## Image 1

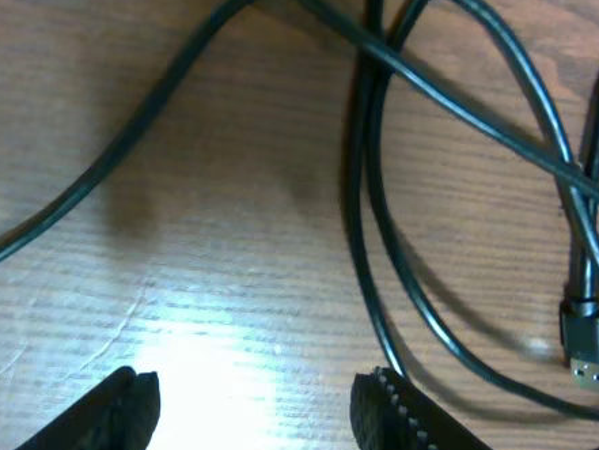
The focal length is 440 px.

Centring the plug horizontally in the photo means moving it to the left.
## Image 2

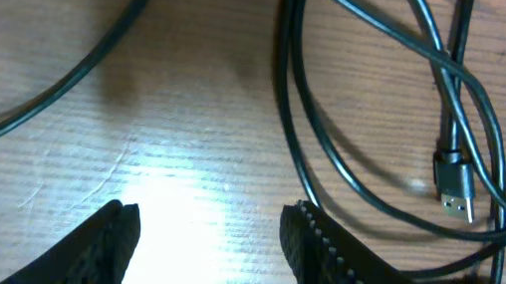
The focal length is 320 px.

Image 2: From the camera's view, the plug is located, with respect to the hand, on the right.
